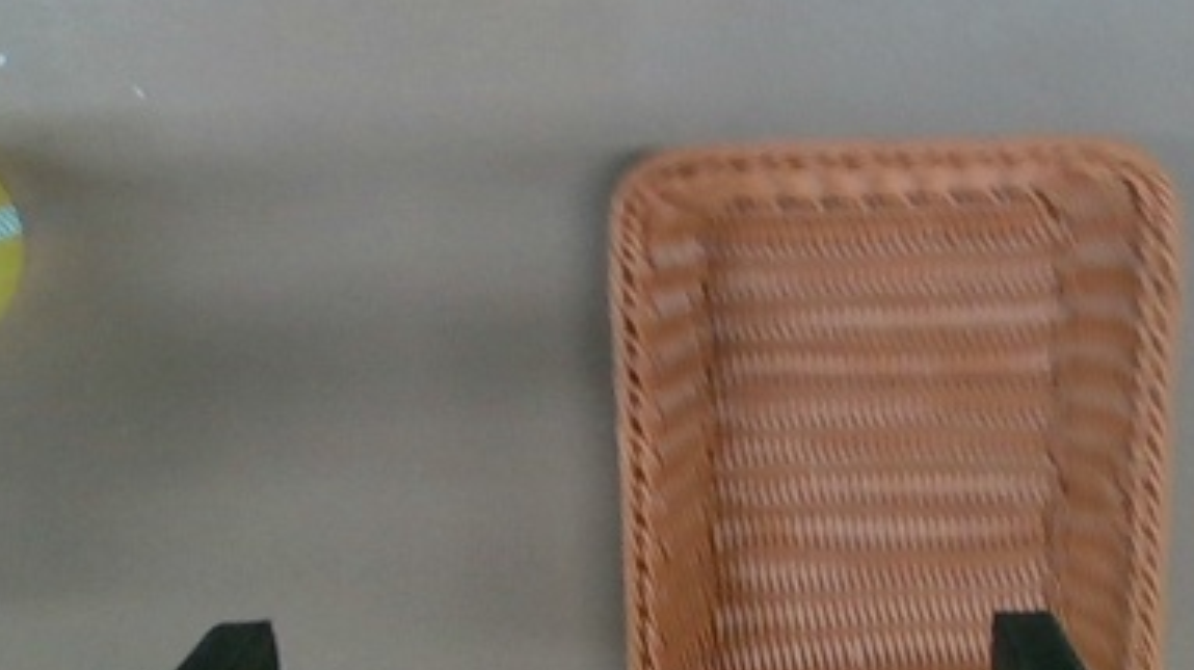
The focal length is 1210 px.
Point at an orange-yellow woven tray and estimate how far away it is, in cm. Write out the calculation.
Location: (893, 356)
Edges: (625, 495), (1164, 495)
Apparent size = 1164 − 625 = 539 px
True size ≈ 24.1 cm
Depth = focal length × true size ÷ apparent size = 1210 × 24.1 ÷ 539 = 54.1 cm
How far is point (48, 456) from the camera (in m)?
0.63
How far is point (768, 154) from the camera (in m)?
0.52
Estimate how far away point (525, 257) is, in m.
0.59
